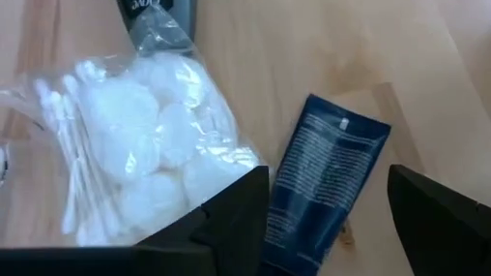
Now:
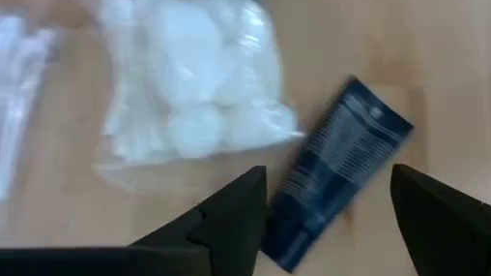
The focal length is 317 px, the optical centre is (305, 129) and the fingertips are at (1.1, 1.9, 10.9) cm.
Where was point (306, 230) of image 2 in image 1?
out of view
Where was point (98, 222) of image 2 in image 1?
out of view
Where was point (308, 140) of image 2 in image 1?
[277, 175]
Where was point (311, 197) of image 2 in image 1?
[294, 238]
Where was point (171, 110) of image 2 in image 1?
[121, 188]
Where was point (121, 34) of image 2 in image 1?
[58, 130]
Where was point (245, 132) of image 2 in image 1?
[202, 185]
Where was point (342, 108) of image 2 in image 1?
[306, 131]
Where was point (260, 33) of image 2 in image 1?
[197, 85]
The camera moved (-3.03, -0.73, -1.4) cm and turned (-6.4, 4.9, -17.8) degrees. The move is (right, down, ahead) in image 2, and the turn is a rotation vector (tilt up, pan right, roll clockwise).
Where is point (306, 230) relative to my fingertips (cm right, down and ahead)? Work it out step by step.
Same point in image 1: out of view, so can't triangulate
Depth ≈ 13.7 cm
Right of the camera = (x − centre x) × depth / focal length = (306 − 305) × 13.7 / 317 = 0.0 cm
Down from the camera = (y − centre y) × depth / focal length = (230 − 129) × 13.7 / 317 = 4.4 cm
From the fingertips = (right, down, depth) − fingertips = (0.0, 4.4, 13.7) − (1.1, 1.9, 10.9) = (-1.1, 2.5, 2.8) cm
If I closed now, would that point be between the fingertips? no
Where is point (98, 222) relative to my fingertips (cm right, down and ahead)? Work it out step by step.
Same point in image 1: out of view, so can't triangulate
Depth ≈ 14.7 cm
Right of the camera = (x − centre x) × depth / focal length = (98 − 305) × 14.7 / 317 = -9.6 cm
Down from the camera = (y − centre y) × depth / focal length = (222 − 129) × 14.7 / 317 = 4.3 cm
From the fingertips = (right, down, depth) − fingertips = (-9.6, 4.3, 14.7) − (1.1, 1.9, 10.9) = (-10.7, 2.4, 3.8) cm
If I closed now, would that point be between the fingertips? no
